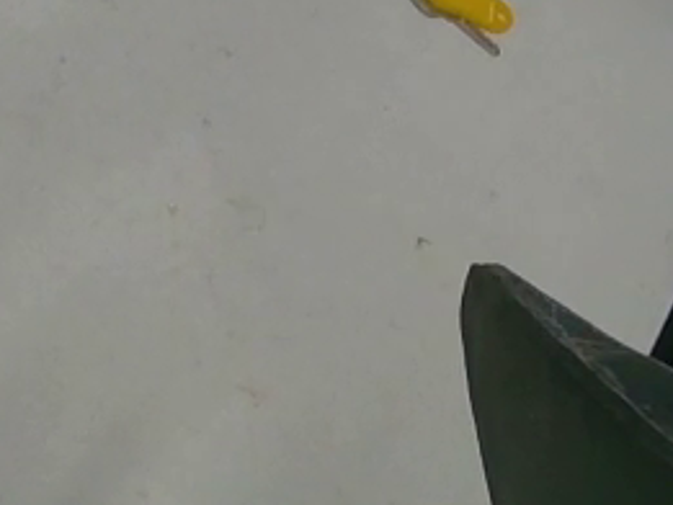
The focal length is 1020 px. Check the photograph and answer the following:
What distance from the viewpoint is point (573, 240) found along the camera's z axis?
0.458m

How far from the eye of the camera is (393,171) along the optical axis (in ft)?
1.434

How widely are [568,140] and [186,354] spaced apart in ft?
0.711

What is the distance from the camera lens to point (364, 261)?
41.4 cm

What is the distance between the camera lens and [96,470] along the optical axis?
341 millimetres

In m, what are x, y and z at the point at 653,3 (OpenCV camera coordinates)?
(0.168, -0.133, 0.545)

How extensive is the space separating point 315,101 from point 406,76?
5.0cm

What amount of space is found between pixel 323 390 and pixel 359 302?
40 mm

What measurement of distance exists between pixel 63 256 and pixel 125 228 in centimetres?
2.6

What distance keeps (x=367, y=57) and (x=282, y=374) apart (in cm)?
15.8

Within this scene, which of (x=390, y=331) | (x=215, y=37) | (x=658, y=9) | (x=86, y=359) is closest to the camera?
(x=86, y=359)

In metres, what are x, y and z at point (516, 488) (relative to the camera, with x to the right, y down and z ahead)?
(0.021, 0.027, 0.123)

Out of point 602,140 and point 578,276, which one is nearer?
point 578,276

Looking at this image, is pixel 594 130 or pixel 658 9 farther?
pixel 658 9

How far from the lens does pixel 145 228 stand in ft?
1.257

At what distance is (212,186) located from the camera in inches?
15.80

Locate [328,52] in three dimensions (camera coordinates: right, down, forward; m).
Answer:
(-0.004, -0.090, 0.451)

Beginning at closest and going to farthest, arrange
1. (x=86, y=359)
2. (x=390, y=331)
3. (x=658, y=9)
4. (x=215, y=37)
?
1. (x=86, y=359)
2. (x=390, y=331)
3. (x=215, y=37)
4. (x=658, y=9)

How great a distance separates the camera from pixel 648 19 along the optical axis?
0.539m

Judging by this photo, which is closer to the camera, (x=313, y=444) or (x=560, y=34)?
(x=313, y=444)

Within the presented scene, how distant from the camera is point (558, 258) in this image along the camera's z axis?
1.478 ft

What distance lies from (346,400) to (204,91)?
0.455ft

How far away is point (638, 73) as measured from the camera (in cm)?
51.8
